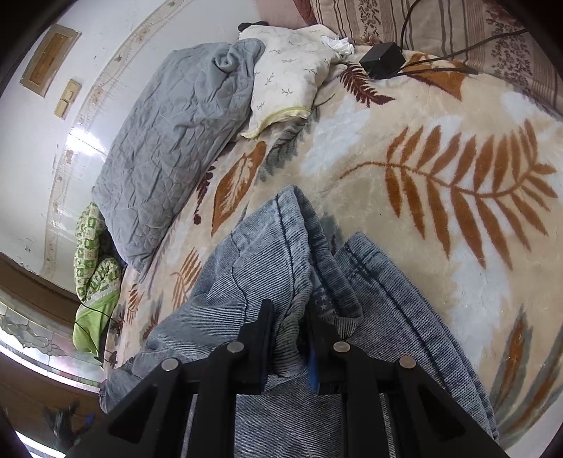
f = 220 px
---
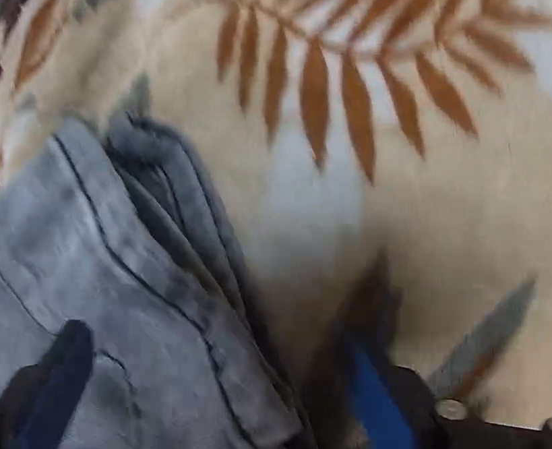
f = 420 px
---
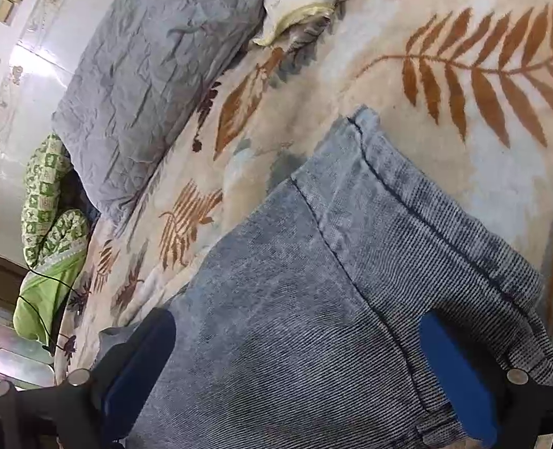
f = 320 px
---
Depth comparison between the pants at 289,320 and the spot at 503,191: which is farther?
The pants at 289,320 sits farther back.

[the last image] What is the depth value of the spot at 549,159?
10.2 cm, roughly.

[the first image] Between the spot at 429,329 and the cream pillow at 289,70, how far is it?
Straight line: 36.4 cm.

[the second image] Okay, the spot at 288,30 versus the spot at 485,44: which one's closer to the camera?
The spot at 485,44 sits closer.

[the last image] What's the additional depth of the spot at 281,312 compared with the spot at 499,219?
Just about 5.2 cm.

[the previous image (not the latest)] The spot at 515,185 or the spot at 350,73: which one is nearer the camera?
Pretty sure it's the spot at 515,185.

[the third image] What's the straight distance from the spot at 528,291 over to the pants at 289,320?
11.4 cm or so.

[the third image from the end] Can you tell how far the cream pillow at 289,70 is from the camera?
25.4 cm from the camera.

